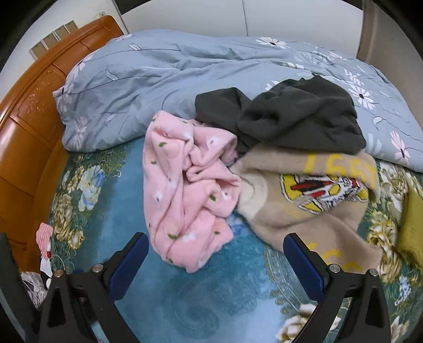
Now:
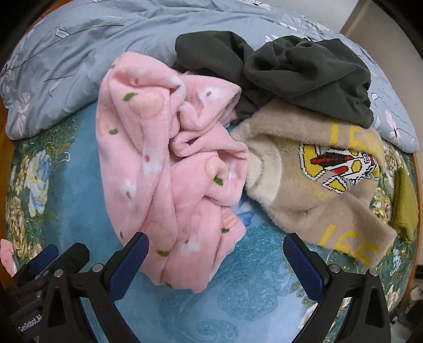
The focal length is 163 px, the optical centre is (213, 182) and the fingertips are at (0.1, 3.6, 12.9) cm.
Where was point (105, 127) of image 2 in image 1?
[149, 159]
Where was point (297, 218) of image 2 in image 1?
[275, 231]
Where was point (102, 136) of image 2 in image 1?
[146, 164]
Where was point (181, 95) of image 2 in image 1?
[190, 145]
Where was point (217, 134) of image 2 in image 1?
[215, 168]
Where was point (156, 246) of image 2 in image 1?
[168, 231]
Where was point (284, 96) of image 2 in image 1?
[261, 140]
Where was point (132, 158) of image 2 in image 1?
[163, 179]
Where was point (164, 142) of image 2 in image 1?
[179, 171]
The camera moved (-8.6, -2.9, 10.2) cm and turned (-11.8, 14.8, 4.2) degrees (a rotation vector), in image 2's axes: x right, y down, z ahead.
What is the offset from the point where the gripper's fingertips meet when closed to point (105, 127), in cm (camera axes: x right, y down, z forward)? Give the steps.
Same point in image 1: (149, 159)
Lens distortion: too large to triangulate
Depth ≈ 17.1 cm
Right of the camera ≈ -14.2 cm
Down from the camera ≈ -7.4 cm
From the fingertips = (right, down, depth) − fingertips = (-14.2, -7.4, 17.1) − (0.1, 3.6, 12.9) = (-14.3, -11.0, 4.2) cm
Between the fingers? no
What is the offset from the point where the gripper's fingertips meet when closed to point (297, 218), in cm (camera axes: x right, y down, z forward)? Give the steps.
Same point in image 1: (275, 231)
Lens distortion: large, but it mostly cancels out here
Without the rotation = (275, 231) rotated by (11.8, -14.8, -4.2) degrees = (231, 191)
Disparity in x = 231 − 297 = -66 px
Pixels from centre = 231 − 213 = 18 px
Depth = (focal length × move right − pixels from centre × move ahead) ÷ disparity = (163 × (-8.6) − 18 × 10.2) ÷ (-66) = (-1401.8 − 183.6) ÷ (-66) = -1585.4 ÷ (-66) = 24.0 cm
Right of the camera ≈ 14.0 cm
Down from the camera ≈ 5.8 cm
From the fingertips = (right, down, depth) − fingertips = (14.0, 5.8, 24.0) − (0.1, 3.6, 12.9) = (13.9, 2.2, 11.1) cm
Between the fingers? no
